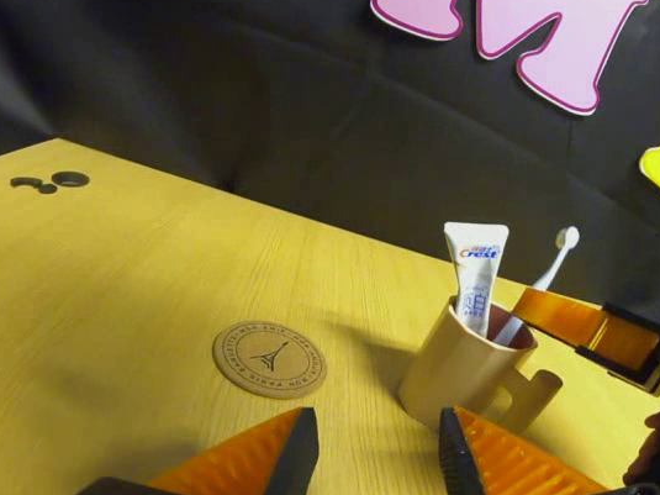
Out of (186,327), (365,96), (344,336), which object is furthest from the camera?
(365,96)

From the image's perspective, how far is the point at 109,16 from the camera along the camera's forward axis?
39.8cm

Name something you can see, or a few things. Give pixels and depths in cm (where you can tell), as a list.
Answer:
- round brown coaster (268, 358): 29.4 cm
- beige cup (463, 379): 25.1 cm
- wooden desktop (94, 280): 30.1 cm
- white toothpaste tube (476, 274): 26.0 cm
- white toothbrush (543, 280)

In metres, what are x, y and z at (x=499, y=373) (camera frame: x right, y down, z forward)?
(0.115, 0.101, 0.244)

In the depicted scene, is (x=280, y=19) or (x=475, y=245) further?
(x=280, y=19)

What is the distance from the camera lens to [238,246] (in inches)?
17.85

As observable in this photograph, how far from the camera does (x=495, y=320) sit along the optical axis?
0.933 ft

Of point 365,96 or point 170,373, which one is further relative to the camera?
point 365,96

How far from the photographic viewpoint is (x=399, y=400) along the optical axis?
0.291 m

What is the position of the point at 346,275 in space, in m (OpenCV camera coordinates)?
(0.019, 0.039, 0.473)

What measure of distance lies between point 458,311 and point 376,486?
0.148 m

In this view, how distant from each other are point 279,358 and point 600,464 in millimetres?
307

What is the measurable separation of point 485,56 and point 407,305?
0.375 meters

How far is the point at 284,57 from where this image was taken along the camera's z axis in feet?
1.468

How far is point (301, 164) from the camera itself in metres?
0.550

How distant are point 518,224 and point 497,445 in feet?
1.765

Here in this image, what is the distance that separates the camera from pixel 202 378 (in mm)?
253

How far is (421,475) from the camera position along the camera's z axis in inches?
8.61
